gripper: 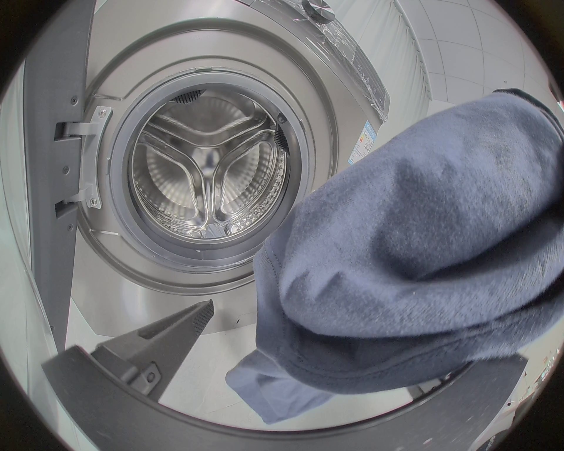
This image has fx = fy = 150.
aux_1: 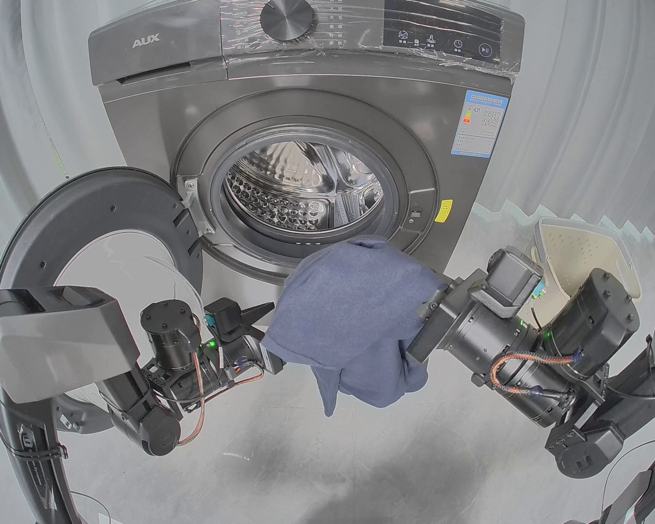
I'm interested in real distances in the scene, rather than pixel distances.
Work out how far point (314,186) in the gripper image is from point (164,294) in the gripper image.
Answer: Estimated: 37.6 centimetres.
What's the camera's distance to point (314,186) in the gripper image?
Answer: 30.9 centimetres from the camera.
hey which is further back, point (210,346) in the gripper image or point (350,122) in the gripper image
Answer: I think point (210,346) in the gripper image.
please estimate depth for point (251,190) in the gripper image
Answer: I'd say 56.9 centimetres.
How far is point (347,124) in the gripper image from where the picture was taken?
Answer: Maybe 25.5 centimetres.
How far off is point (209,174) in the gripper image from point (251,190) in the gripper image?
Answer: Close to 17.3 centimetres.
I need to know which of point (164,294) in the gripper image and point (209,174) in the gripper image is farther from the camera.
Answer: Probably point (209,174) in the gripper image.
